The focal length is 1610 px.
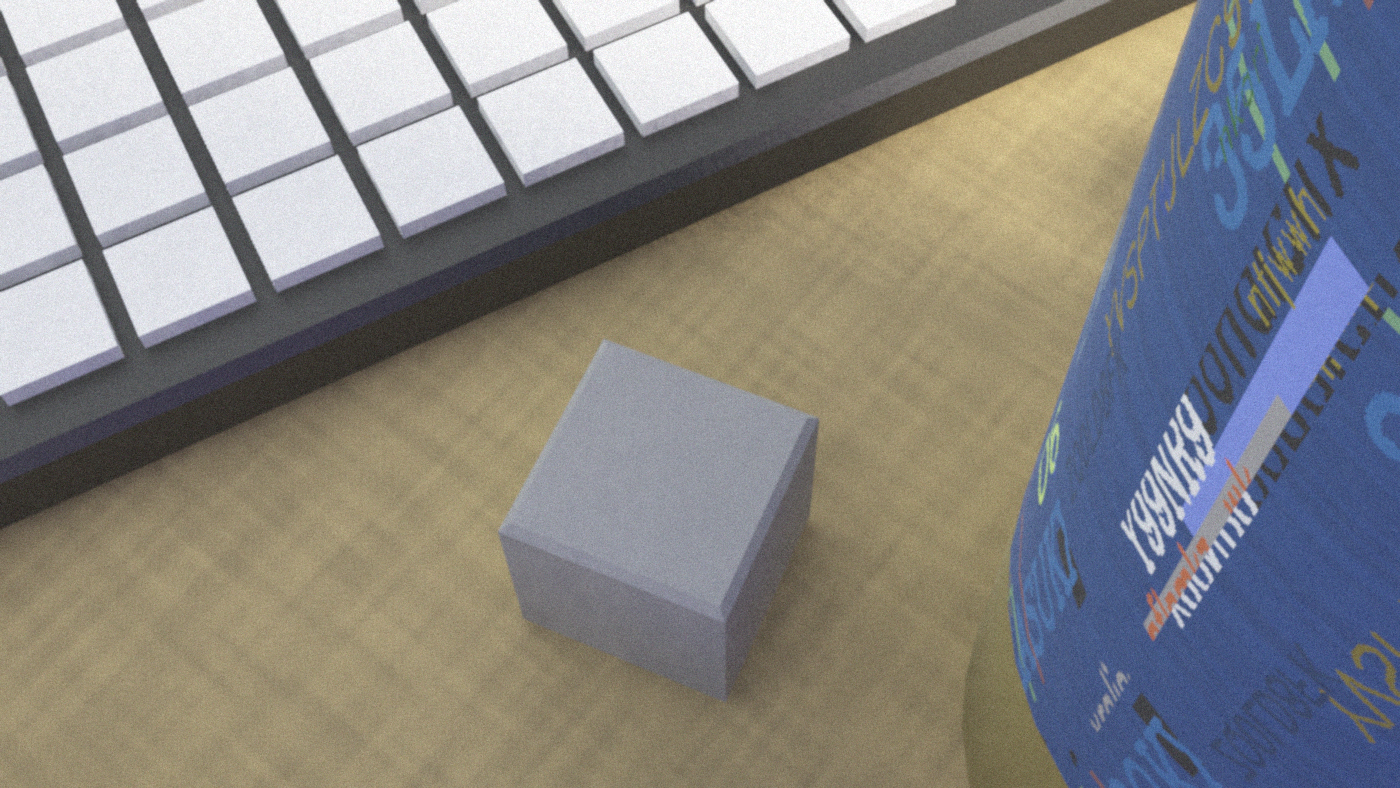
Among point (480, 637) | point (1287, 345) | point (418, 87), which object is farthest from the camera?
point (418, 87)

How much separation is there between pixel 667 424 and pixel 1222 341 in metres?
0.101

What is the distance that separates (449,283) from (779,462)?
61mm

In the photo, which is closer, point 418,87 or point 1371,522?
point 1371,522

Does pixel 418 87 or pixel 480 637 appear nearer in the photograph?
pixel 480 637

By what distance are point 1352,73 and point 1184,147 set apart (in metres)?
0.024

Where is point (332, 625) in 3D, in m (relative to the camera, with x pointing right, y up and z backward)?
(-0.049, -0.031, -0.213)

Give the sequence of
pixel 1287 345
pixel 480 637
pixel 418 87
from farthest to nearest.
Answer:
1. pixel 418 87
2. pixel 480 637
3. pixel 1287 345

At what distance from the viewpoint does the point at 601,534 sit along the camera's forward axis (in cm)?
18.7

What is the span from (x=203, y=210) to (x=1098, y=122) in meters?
0.137

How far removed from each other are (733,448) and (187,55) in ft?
0.363

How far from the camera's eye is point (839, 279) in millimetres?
240

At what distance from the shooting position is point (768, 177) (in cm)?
24.3

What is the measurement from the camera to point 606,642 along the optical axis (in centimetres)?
20.6

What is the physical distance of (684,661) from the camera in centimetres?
19.9

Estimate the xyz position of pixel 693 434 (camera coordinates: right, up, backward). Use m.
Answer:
(-0.001, -0.005, -0.194)

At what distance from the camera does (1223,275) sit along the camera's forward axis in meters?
0.099

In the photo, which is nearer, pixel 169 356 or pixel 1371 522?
pixel 1371 522

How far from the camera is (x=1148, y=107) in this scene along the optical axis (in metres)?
0.255

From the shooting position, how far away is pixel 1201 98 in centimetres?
10.0

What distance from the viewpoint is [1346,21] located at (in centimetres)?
7.9

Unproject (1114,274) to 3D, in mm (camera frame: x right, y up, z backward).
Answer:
(32, 9, -126)

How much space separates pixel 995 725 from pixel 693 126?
10.1cm
